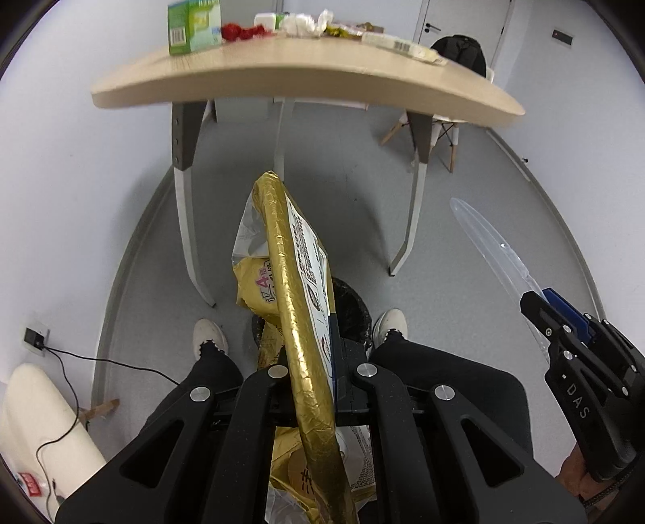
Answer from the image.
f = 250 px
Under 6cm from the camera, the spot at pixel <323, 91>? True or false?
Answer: false
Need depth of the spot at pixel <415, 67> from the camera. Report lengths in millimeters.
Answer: I'd estimate 159mm.
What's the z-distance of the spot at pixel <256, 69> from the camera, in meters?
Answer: Its depth is about 0.111m.
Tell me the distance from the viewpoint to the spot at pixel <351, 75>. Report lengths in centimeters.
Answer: The spot at pixel <351, 75> sits about 11.6cm away.
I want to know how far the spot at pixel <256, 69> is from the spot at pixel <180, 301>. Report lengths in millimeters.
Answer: roughly 833mm
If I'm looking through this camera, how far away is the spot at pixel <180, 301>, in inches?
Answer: It's 30.2in away.
